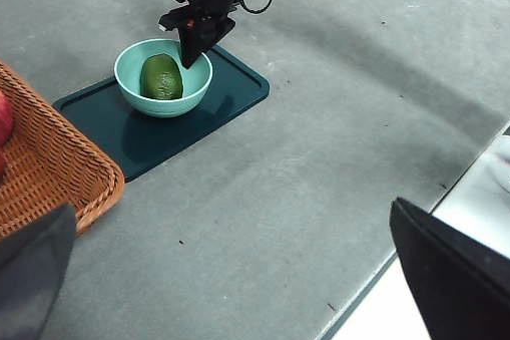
Is the wicker basket at (57, 167) farther from the right or left edge of the photo? right
For someone looking through this camera's viewfinder, is the wicker basket at (57, 167) on their right or left? left
